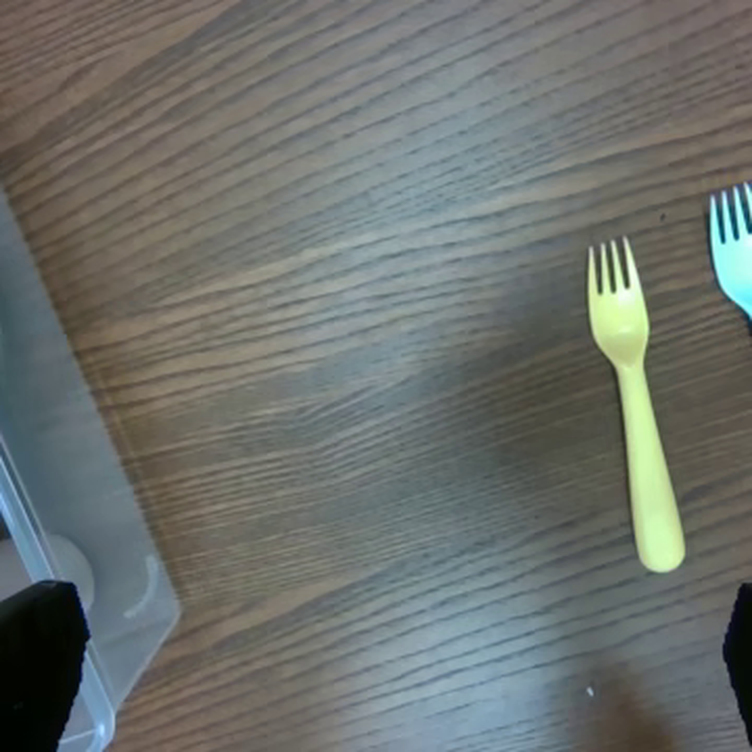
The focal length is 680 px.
Q1. In the horizontal range covered by the yellow fork at pixel (617, 303) and the pale blue fork at pixel (742, 247), is the yellow fork at pixel (617, 303) at the right or left end?
A1. Left

Q2. Would a gripper moving from the pale blue fork at pixel (742, 247) to the yellow fork at pixel (617, 303) need to go rightward in the frame?
A2. No

